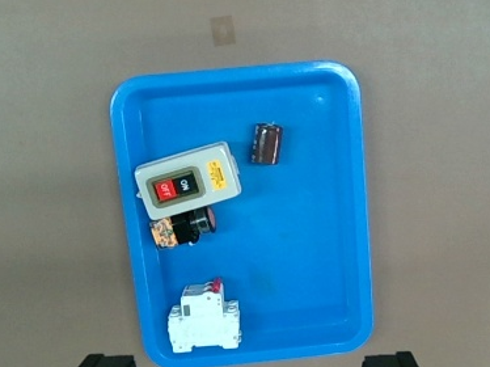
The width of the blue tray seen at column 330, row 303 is 0.265 m.
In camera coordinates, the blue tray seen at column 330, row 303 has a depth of 0.611 m.
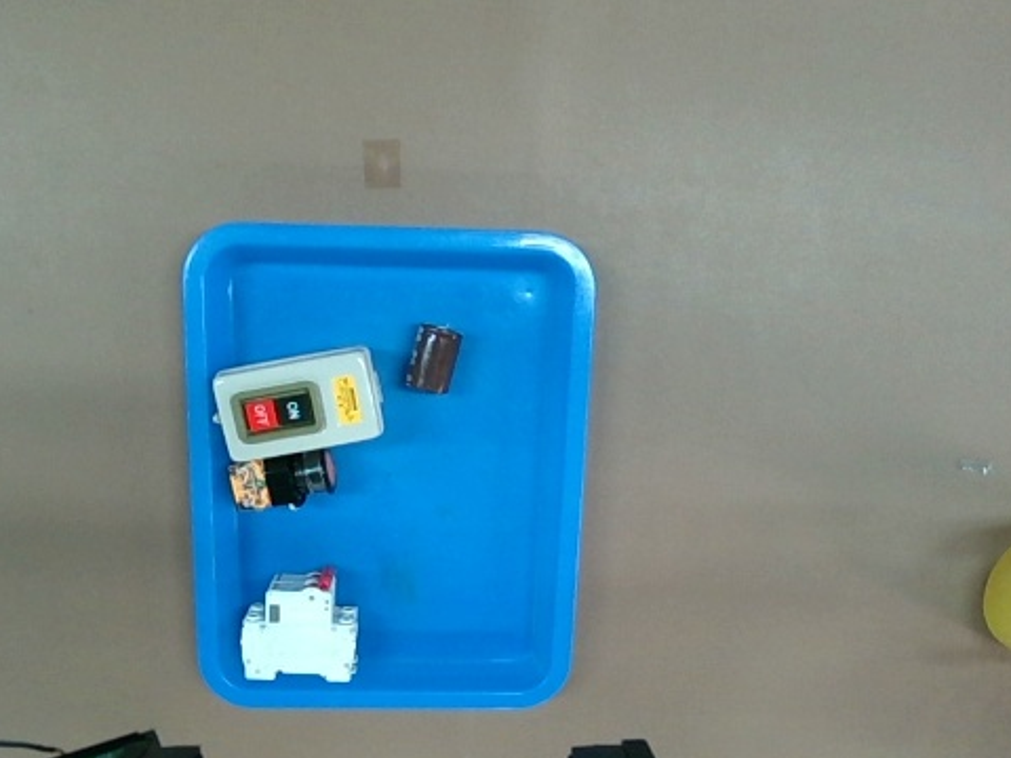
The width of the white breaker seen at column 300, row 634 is 0.078 m.
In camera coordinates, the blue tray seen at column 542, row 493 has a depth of 0.581 m.
